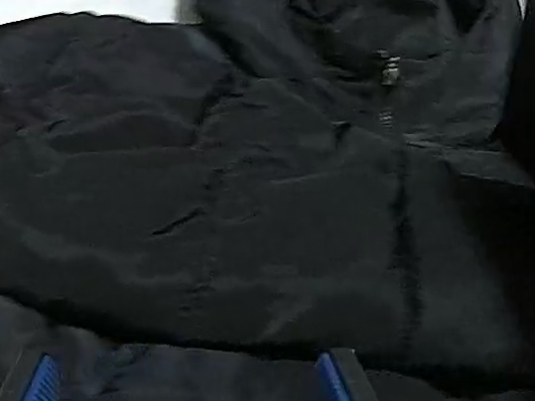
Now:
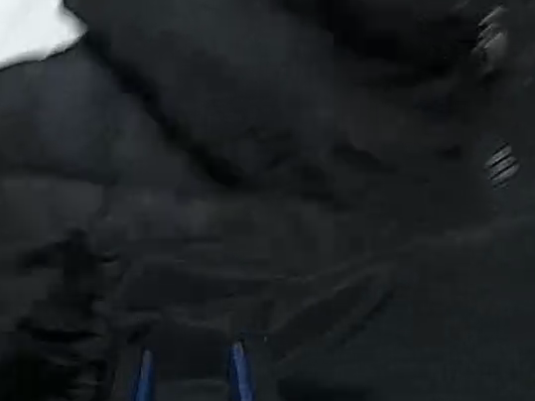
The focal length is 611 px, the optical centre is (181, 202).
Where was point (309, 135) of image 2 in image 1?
[306, 87]
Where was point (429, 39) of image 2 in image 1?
[363, 64]
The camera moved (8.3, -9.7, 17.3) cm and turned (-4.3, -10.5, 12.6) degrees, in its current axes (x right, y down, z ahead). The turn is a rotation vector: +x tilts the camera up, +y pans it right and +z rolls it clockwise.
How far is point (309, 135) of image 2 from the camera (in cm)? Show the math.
Same point in image 1: (306, 87)
Lens distortion: small
Corrected for the turn = (306, 87) rotated by (4.3, 10.5, -12.6) degrees = (395, -8)
Parallax in y = -8 - 135 = -143 px
Pixels from centre = -8 - 202 = -210 px
Depth = (focal length * move down - pixels from centre * move ahead) / parallax = (611 * (-9.7) - (-210) * 17.3) / (-143) = (-5926.7 - (-3633)) / (-143) = -2293.7 / (-143) = 16.0 cm
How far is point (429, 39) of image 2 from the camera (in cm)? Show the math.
Same point in image 1: (363, 64)
Lens distortion: too large to triangulate
Depth: about 16.3 cm
